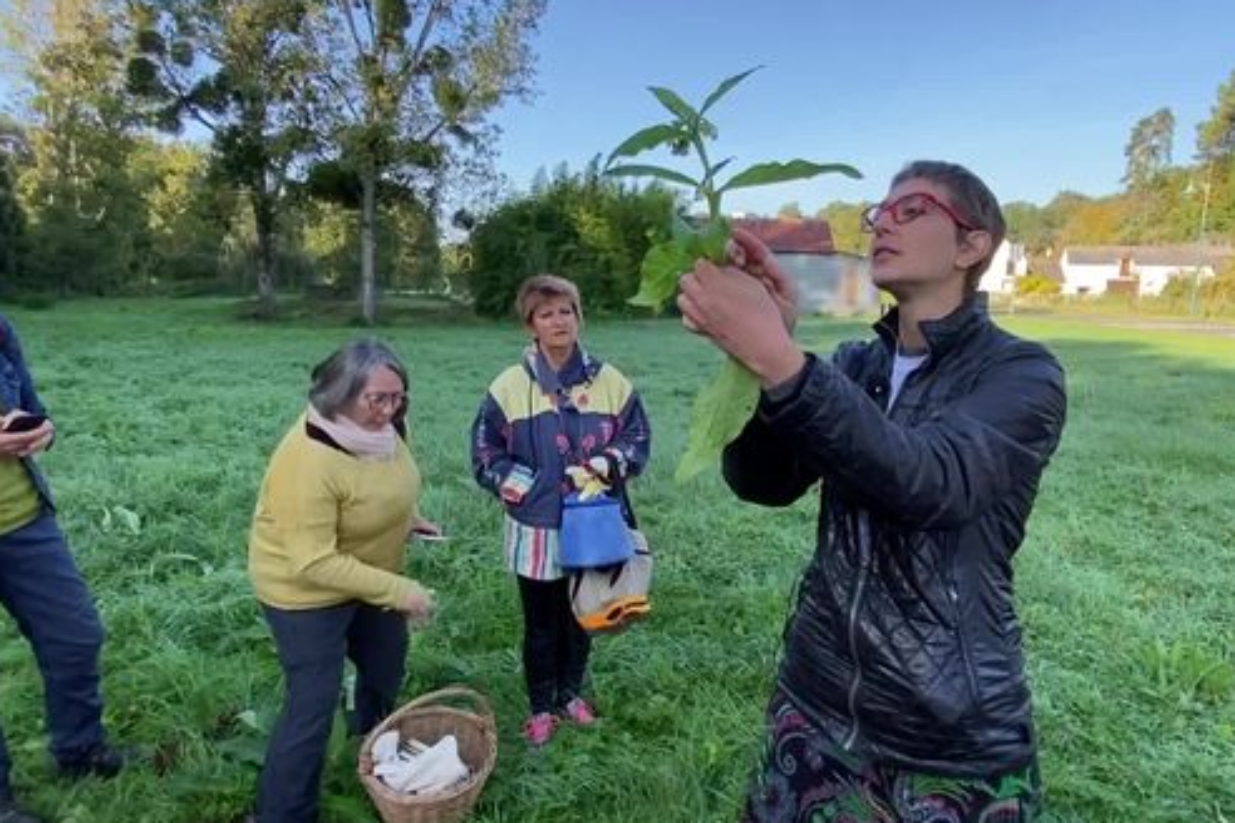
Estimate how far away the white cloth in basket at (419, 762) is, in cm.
291.2
